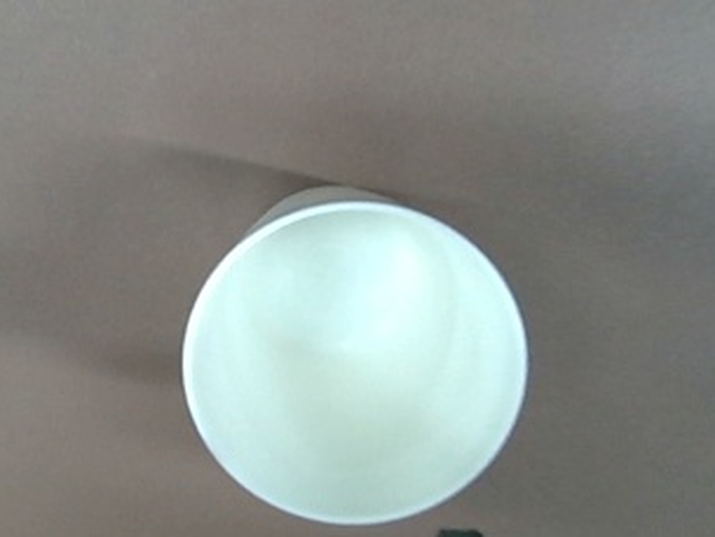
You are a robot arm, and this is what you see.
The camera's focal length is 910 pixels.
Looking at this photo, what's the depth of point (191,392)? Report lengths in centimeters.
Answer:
It's 20.8cm away.
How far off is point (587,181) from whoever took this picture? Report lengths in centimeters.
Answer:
Maybe 29.1cm.
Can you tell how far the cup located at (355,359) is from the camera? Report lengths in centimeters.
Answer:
Around 28.5cm.
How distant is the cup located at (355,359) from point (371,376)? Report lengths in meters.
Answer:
Somewhere around 0.011m.
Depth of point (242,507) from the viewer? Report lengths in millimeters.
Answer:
Maybe 309mm.
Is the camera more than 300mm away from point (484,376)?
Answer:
No
